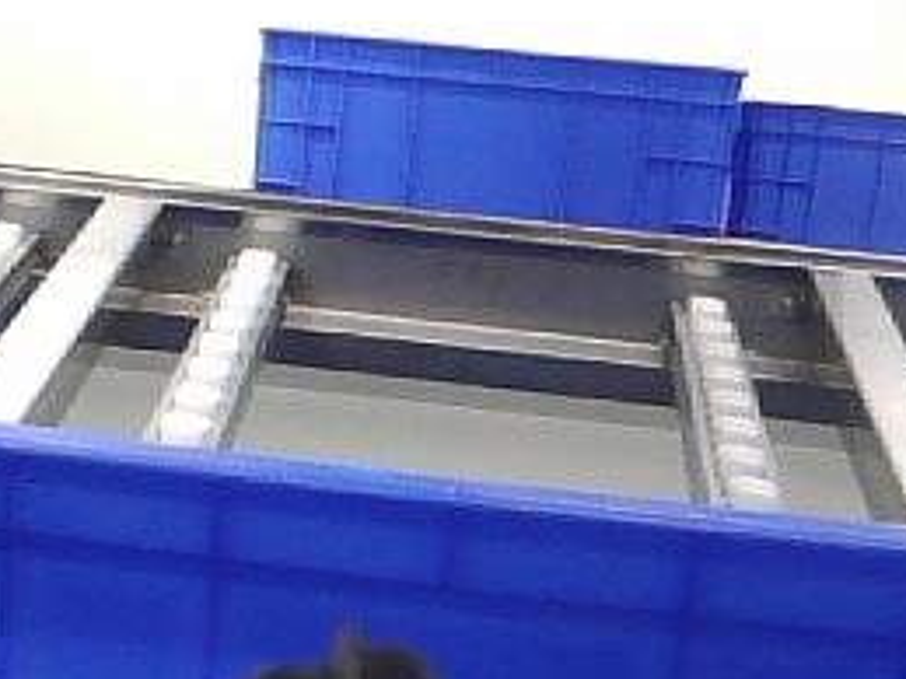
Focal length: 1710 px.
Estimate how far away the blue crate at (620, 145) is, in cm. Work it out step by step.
Actual size ≈ 39.8 cm
Edge pixels: (261, 112), (728, 153)
Size in the image = √((728 - 261)² + (153 - 112)²) = 469 px
Depth = focal length × actual size / size in the image = 1710 × 39.8 / 469 = 145.1 cm
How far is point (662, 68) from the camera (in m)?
1.44
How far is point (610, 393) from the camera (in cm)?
113.8
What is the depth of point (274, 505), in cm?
49.7
